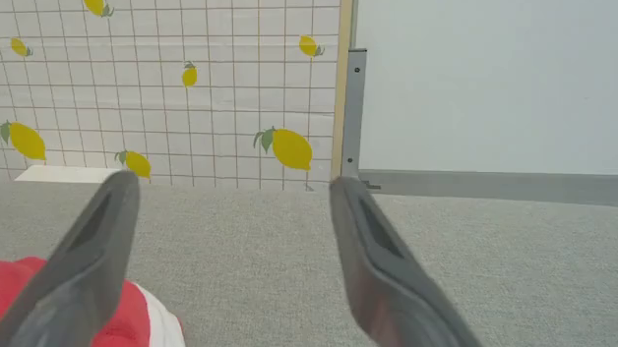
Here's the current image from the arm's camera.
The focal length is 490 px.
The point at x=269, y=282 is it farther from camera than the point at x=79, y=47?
No
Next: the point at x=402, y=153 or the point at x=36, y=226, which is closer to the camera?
The point at x=36, y=226 is nearer the lens.
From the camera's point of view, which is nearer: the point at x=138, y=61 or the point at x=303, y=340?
It looks like the point at x=303, y=340 is nearer.
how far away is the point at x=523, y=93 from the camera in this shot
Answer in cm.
Estimated at 109.7 cm.
